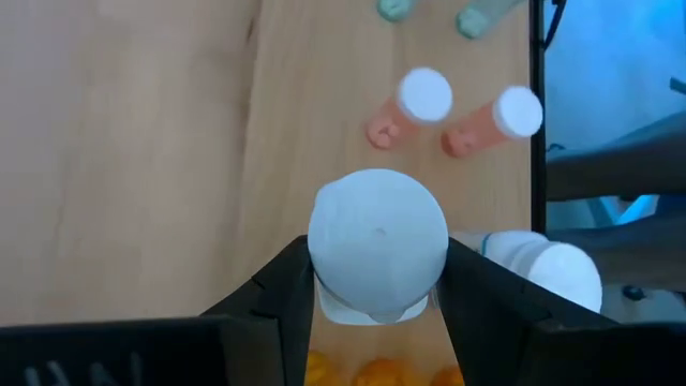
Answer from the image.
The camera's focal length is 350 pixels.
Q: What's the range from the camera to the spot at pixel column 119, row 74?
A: 22.7 centimetres
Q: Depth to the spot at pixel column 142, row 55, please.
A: 23.2 centimetres
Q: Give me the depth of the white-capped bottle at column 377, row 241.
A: 9.1 centimetres
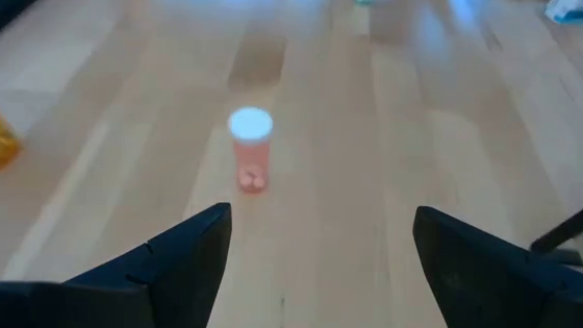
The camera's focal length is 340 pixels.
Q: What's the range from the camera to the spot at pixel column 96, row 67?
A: 32.3 centimetres
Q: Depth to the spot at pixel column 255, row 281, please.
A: 20.9 centimetres
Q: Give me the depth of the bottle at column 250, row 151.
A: 20.9 centimetres
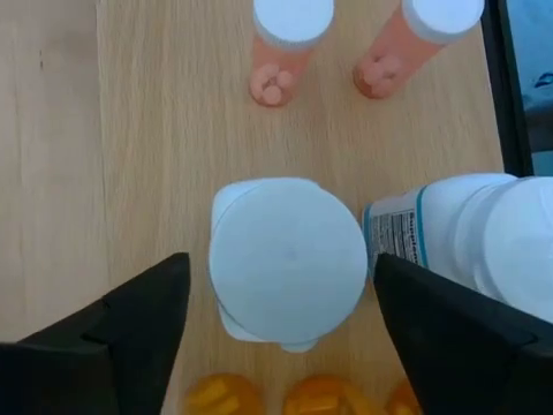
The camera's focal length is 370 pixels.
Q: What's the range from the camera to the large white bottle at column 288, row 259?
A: 8.7 centimetres
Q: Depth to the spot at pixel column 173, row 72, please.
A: 17.6 centimetres
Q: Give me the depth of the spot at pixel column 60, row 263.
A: 19.9 centimetres
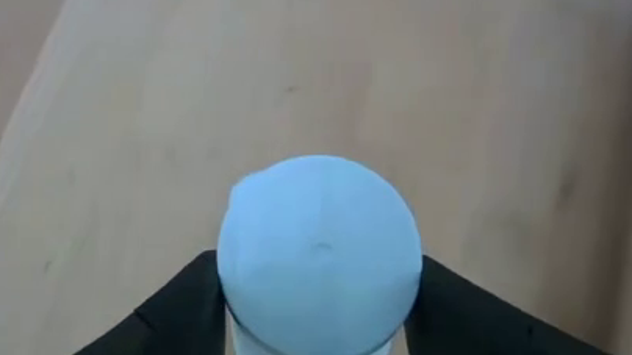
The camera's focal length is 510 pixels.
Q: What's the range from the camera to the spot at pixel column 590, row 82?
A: 24.6 centimetres
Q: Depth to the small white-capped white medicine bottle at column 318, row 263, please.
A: 9.1 centimetres
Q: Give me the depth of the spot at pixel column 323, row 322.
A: 8.9 centimetres
